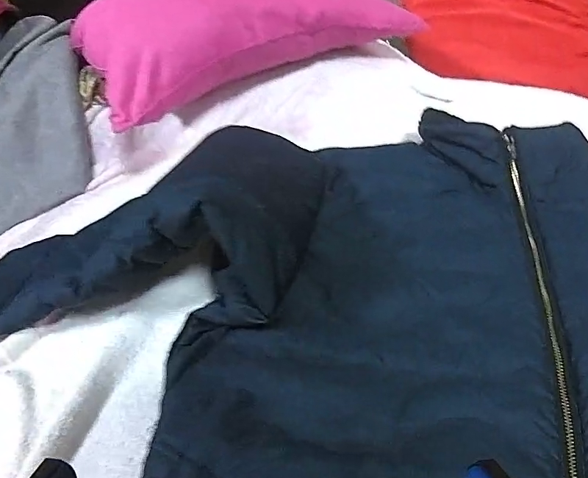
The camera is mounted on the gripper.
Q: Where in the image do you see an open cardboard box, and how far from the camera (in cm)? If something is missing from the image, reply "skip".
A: skip
